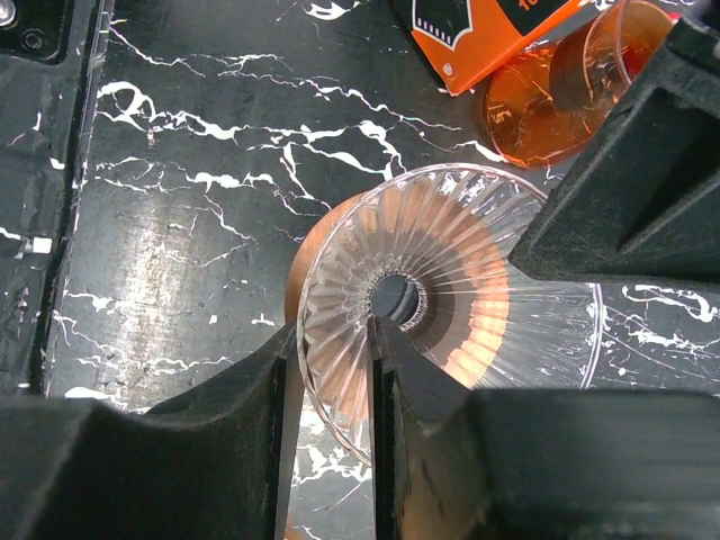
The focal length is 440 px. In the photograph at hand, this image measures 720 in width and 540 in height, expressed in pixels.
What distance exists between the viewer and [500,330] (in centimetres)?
18.9

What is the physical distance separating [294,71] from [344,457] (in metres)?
0.29

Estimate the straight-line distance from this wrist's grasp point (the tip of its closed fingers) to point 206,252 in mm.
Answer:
189

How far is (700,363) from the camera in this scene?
40.5 centimetres

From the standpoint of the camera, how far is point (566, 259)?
131 mm

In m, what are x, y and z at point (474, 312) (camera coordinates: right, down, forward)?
(0.049, 0.016, 0.192)

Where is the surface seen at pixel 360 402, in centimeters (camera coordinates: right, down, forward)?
(0.0, 4.8, 16.7)

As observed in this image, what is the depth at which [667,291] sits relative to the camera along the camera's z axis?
390mm

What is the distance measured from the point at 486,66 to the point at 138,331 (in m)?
0.29

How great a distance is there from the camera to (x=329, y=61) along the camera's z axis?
0.32m

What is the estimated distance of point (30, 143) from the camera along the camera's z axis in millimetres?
282

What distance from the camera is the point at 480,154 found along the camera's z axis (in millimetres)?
345

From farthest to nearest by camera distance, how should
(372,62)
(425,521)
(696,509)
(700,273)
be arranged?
(372,62) → (700,273) → (425,521) → (696,509)

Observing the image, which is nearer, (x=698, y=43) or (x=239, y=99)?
(x=698, y=43)

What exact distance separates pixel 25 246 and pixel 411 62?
295 mm

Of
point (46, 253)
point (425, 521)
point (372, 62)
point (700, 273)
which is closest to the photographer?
point (425, 521)

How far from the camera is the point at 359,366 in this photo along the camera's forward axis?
0.575 ft

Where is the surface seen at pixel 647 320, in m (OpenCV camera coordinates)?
(0.254, 0.041, 0.389)

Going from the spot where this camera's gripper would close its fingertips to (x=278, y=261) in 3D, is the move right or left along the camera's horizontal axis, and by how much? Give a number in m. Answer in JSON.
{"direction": "left", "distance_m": 0.051}

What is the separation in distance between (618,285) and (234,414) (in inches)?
15.62

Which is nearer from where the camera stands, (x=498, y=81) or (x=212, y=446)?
(x=212, y=446)

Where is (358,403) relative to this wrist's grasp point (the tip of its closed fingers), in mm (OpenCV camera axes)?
(7, 32, 17)

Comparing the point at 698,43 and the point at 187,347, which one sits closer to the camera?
the point at 698,43

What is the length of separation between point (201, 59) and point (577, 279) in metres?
0.28

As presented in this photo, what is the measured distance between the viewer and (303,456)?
33.2 centimetres

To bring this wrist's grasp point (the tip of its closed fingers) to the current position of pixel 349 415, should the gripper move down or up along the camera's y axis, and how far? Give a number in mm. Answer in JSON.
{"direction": "down", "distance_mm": 35}

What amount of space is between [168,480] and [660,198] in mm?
115
